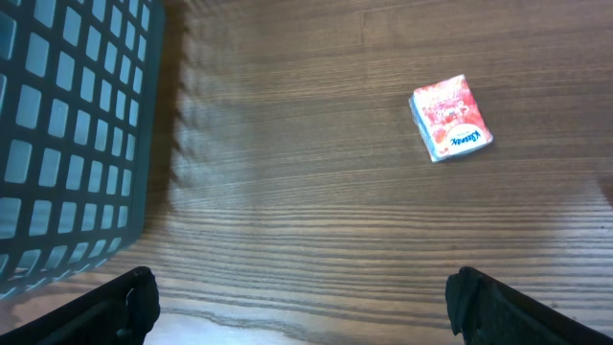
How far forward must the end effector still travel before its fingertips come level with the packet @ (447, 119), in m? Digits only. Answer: 0.222
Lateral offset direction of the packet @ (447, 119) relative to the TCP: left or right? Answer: right
